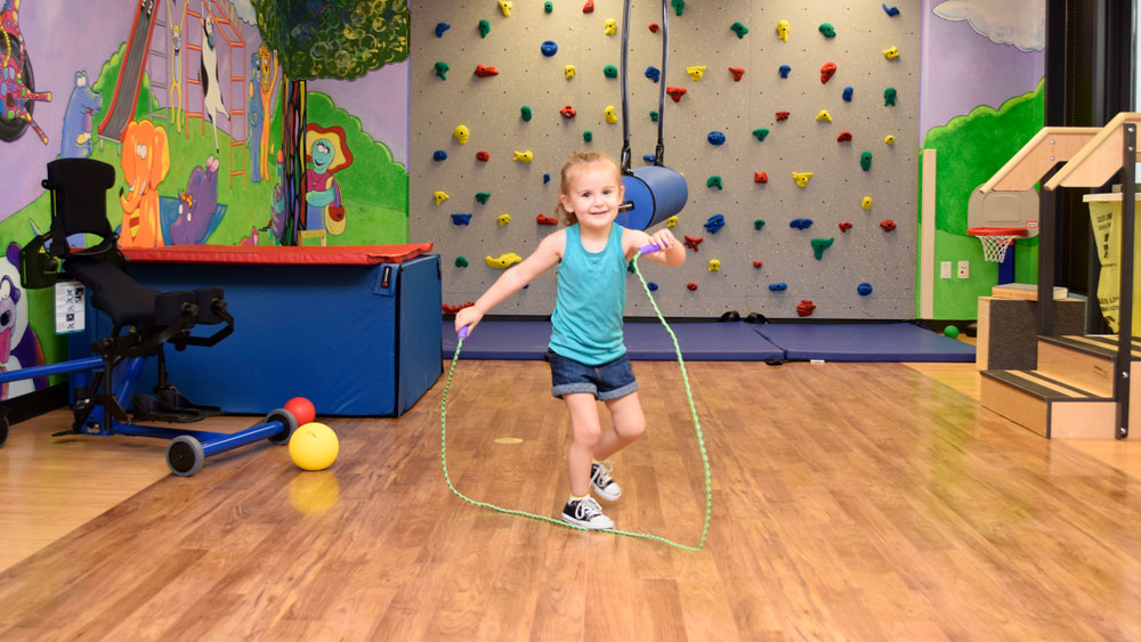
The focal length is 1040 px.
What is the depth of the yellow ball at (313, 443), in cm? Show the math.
Edges: (287, 445), (339, 445)
Real span ≈ 16.2 cm
Apparent span = 339 - 287 = 52 px
Distance = focal length × real span / apparent span = 1040 × 16.2 / 52 = 324.0 cm
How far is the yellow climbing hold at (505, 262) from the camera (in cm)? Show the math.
Edges: (486, 264), (522, 259)
Real span ≈ 25.5 cm
Apparent span = √((522 - 486)² + (264 - 259)²) = 36 px
Distance = focal length × real span / apparent span = 1040 × 25.5 / 36 = 736.7 cm
